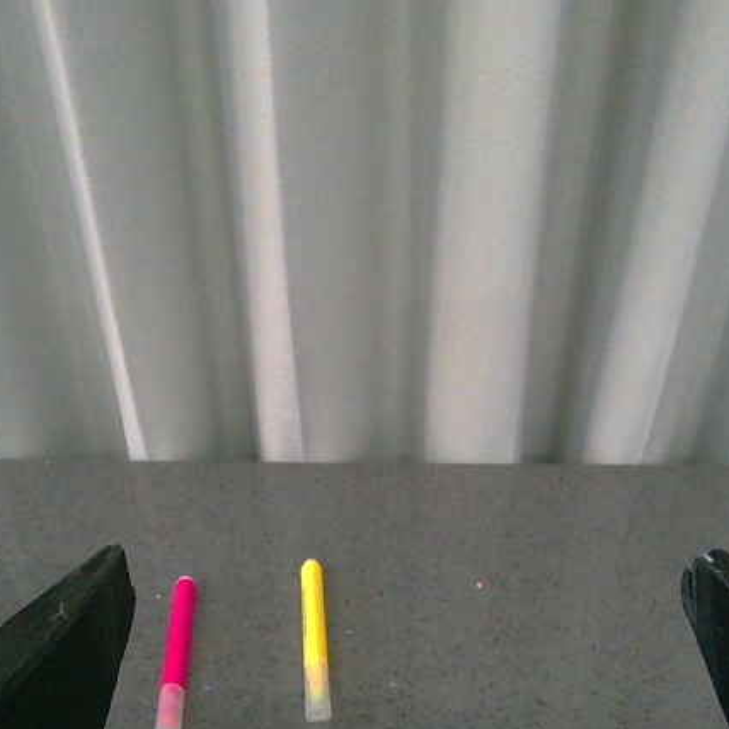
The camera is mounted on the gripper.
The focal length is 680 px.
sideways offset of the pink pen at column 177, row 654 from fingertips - Left: 115 mm
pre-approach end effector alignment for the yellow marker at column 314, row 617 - Left: 29 mm; down: 281 mm
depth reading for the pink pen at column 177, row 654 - 435 mm
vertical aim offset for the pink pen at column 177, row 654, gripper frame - Down: 281 mm
